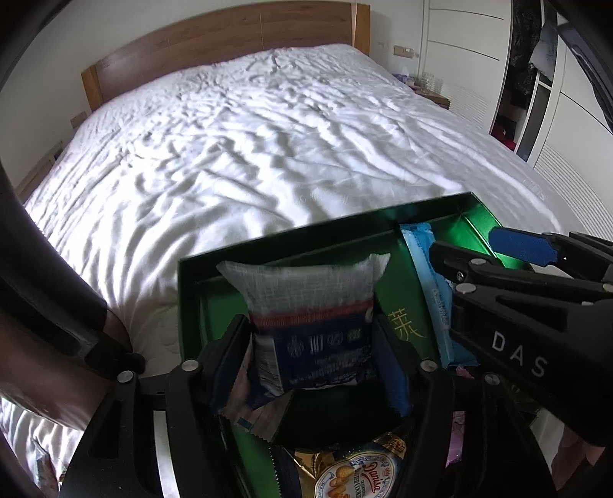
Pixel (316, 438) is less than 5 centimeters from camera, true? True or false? False.
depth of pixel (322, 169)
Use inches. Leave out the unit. 10.7
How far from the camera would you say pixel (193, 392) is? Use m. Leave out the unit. 0.062
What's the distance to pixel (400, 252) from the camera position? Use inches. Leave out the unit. 7.8
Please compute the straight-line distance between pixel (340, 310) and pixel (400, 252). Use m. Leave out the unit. 0.118
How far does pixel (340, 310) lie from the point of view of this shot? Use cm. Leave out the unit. 10.5
